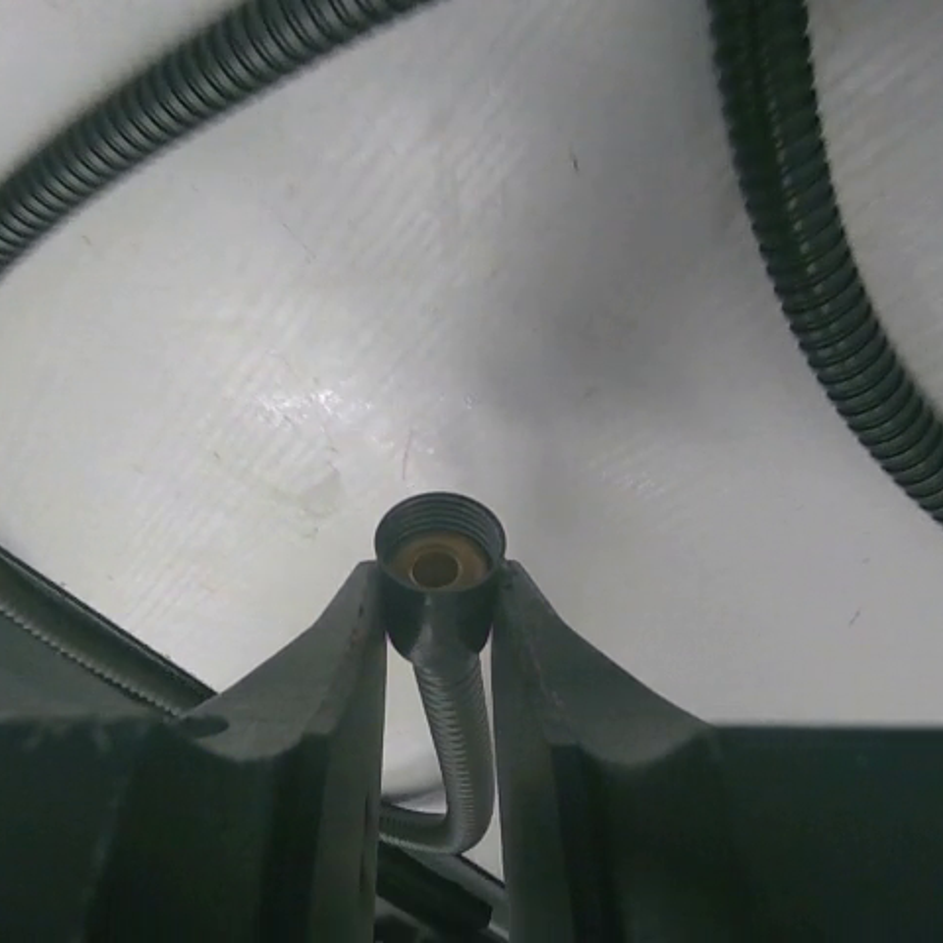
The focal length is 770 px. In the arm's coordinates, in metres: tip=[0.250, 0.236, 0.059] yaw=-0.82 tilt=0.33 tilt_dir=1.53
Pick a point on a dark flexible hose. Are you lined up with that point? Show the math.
Dark flexible hose: at (757, 34)
Spot straight below the gripper: (440, 571)
Offset right in the picture ≈ 0.042 m
Offset up in the picture ≈ 0.088 m
Picture right, in the arm's axes = (cos(yaw), sin(yaw)) = (cos(-0.82), sin(-0.82)) = (0.682, -0.731)
Picture up, in the arm's axes = (-sin(yaw), cos(yaw)) = (0.731, 0.682)
Move = offset right × picture right + offset up × picture up = 0.042 × (0.682, -0.731) + 0.088 × (0.731, 0.682) = (0.093, 0.029) m
Target = tip + move = (0.250, 0.236) + (0.093, 0.029) = (0.343, 0.265) m
Length of the move = √(0.093² + 0.029²) = 0.097 m
Lined up (within 0.02 m)? 0.097 ≥ 0.02, so no
